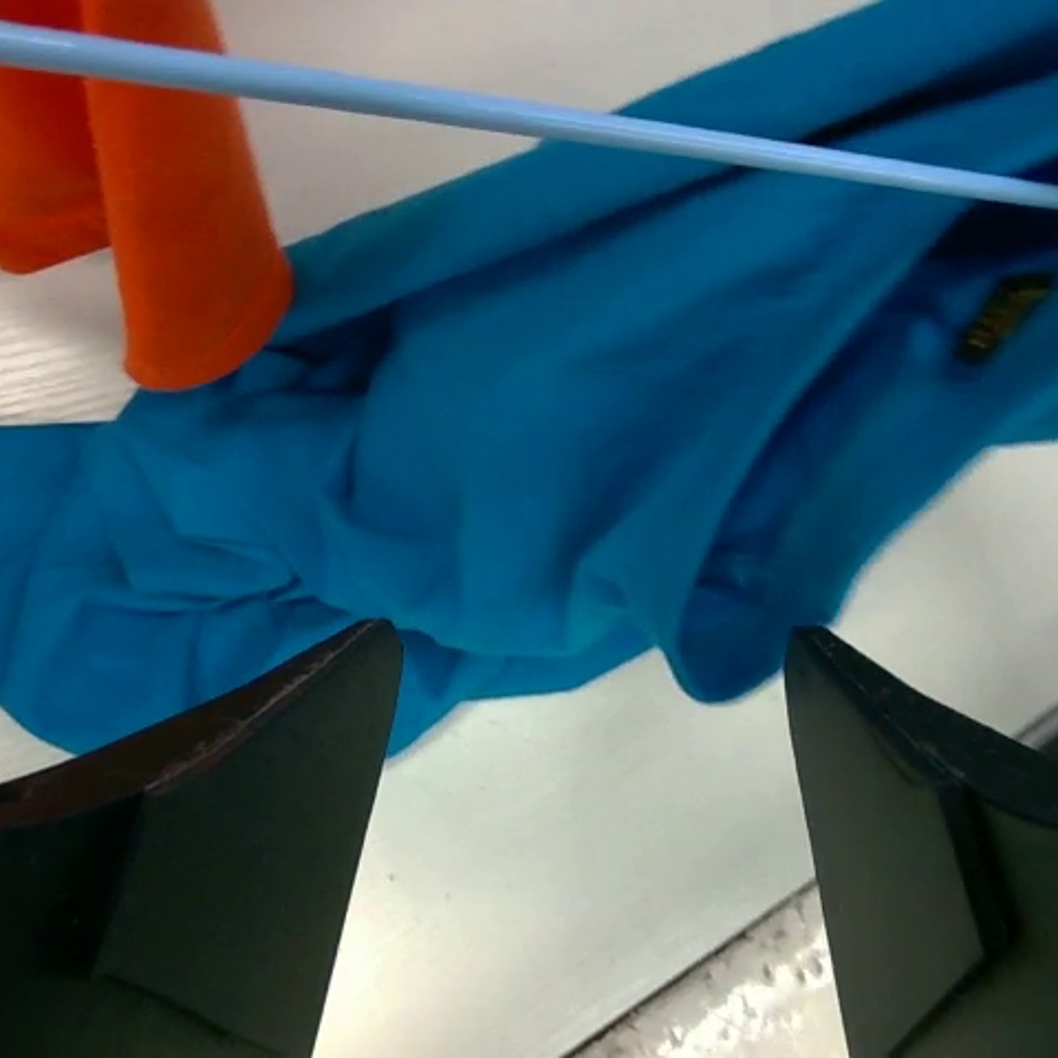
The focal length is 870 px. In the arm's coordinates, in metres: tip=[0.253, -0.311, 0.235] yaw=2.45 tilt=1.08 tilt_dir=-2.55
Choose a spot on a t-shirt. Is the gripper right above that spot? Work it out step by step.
T-shirt: pixel (585, 419)
Where the gripper would land: (349, 642)
Gap right in the picture: about 0.019 m
Gap up in the picture: about 0.051 m
Picture right, in the arm's axes = (cos(yaw), sin(yaw)) = (cos(2.45), sin(2.45)) = (-0.770, 0.638)
Picture up, in the arm's axes = (-sin(yaw), cos(yaw)) = (-0.638, -0.770)
Move = gap right * picture right + gap up * picture up = 0.019 * (-0.770, 0.638) + 0.051 * (-0.638, -0.770) = (-0.047, -0.027) m
Goal = tip + move = (0.253, -0.311) + (-0.047, -0.027) = (0.206, -0.338) m
Length of the move = sqrt((-0.047)^2 + (-0.027)^2) = 0.054 m
Lined up (within 0.02 m)? 0.054 >= 0.02, so no
